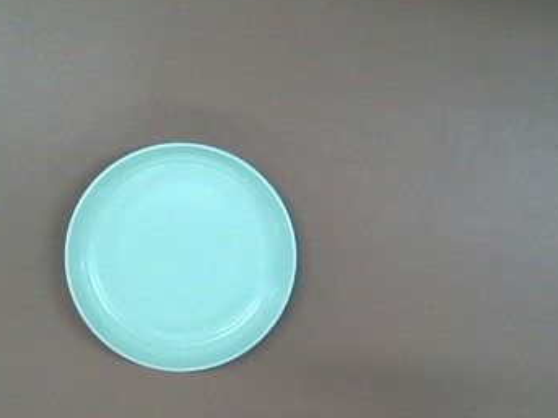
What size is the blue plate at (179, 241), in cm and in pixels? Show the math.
Physical size ≈ 19.7 cm
Edges: (65, 256), (295, 256)
Size in the image = 295 - 65 = 230 px
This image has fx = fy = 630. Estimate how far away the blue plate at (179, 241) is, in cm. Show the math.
Distance = focal length × physical size / size in the image = 630 × 19.7 / 230 = 54.0 cm
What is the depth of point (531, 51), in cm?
56.9
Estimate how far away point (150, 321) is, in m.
0.568
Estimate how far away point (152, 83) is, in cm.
54.3
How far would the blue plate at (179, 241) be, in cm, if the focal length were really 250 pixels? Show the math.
Distance = focal length × physical size / size in the image = 250 × 19.7 / 230 = 21.4 cm
